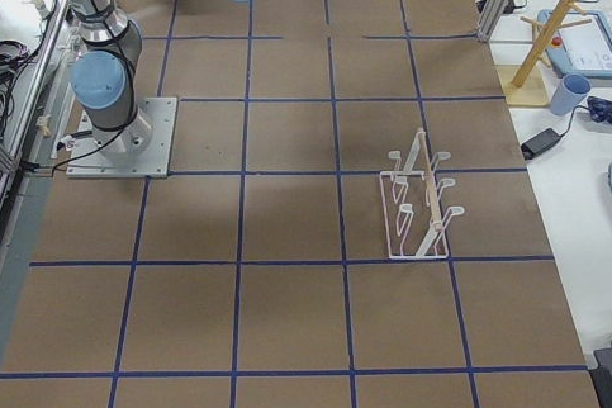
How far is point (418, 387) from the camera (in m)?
0.930
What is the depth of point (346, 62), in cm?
136.4
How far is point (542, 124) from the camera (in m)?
1.344
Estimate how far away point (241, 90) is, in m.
1.313
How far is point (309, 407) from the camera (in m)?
0.912
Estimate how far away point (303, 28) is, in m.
1.443
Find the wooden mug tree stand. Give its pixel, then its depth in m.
(526, 88), 1.394 m
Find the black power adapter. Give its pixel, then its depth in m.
(550, 137), 1.298 m
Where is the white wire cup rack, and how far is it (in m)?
(416, 219), 1.110 m
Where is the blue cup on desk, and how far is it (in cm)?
(573, 88), 130.5 cm
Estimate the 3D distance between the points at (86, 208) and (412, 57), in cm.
98.8
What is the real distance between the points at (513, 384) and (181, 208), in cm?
81.1
